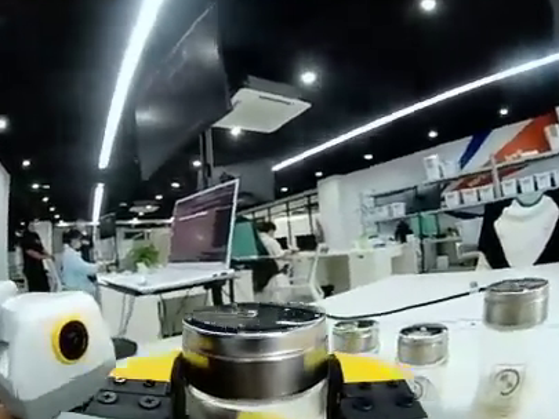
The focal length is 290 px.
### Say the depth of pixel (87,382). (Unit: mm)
Looks like 112 millimeters.

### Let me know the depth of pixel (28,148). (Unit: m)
Estimated at 3.202 meters.

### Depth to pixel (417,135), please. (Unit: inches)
199.3 inches or so.

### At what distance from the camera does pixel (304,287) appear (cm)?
Estimated at 225.0 centimeters.

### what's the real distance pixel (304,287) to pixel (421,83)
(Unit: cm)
Around 314.5 centimeters, point to point.

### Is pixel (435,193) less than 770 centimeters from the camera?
Yes

